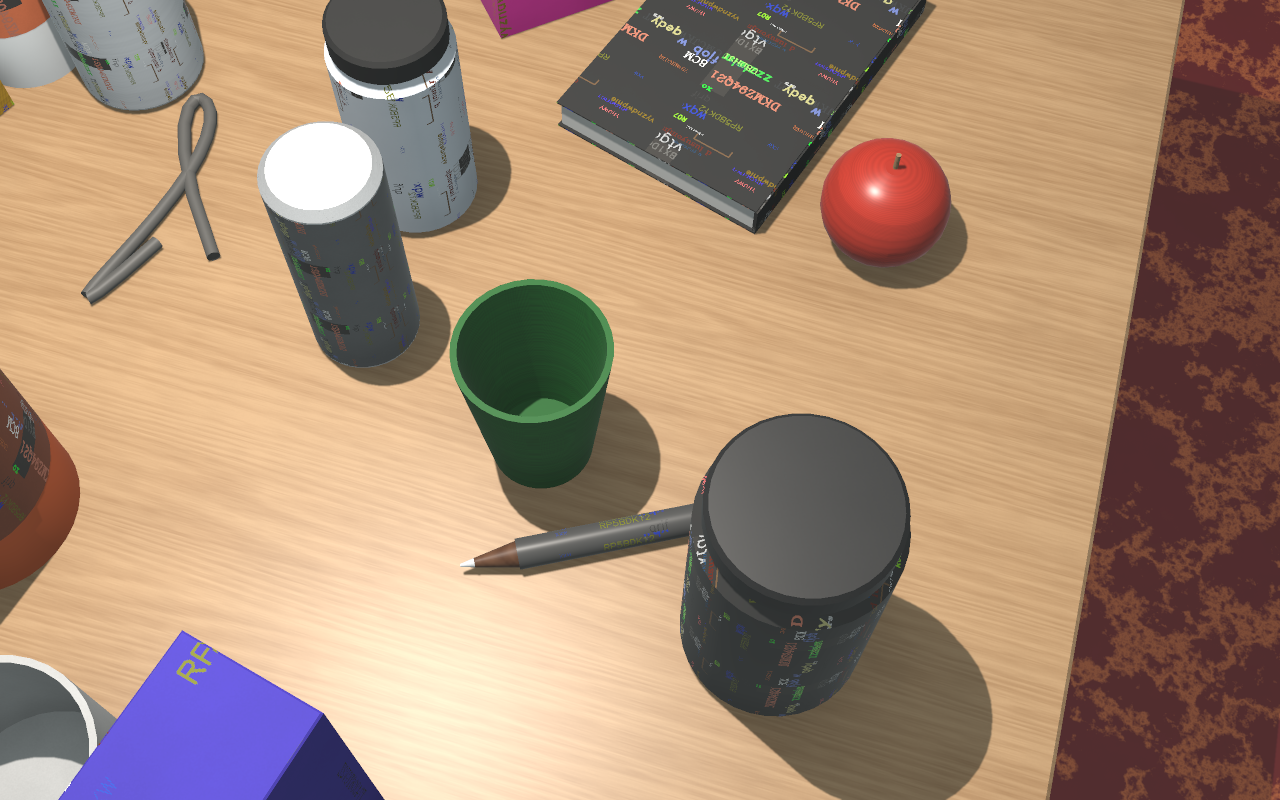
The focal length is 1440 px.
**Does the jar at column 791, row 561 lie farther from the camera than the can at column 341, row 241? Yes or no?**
no

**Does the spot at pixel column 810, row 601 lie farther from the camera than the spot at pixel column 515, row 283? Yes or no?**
no

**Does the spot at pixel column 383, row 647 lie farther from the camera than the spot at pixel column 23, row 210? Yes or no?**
no

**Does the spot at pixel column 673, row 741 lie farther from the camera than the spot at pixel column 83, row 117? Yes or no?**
no

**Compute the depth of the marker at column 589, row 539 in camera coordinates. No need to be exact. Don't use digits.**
six hundred fifty-nine millimetres

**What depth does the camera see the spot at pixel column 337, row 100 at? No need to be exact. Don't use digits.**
six hundred seventy-three millimetres

